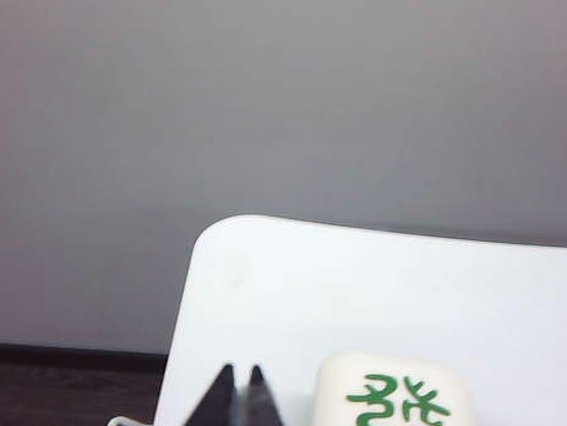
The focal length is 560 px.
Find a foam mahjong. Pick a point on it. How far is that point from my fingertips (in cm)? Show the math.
Where the fingertips would meet: pixel (238, 386), depth ≈ 9.5 cm
Foam mahjong: pixel (396, 414), depth ≈ 27.7 cm
Ahead = object depth - fingertip depth = 27.7 - 9.5 = 18.2 cm
Right of the fingertips ≈ 5.9 cm
Down from the fingertips ≈ 8.6 cm
Distance = sqrt(ahead^2 + right^2 + down^2) = sqrt(18.2^2 + 5.9^2 + 8.6^2) = 21.0 cm
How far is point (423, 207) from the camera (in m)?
0.884
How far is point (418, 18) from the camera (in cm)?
72.4
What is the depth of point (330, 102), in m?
0.792
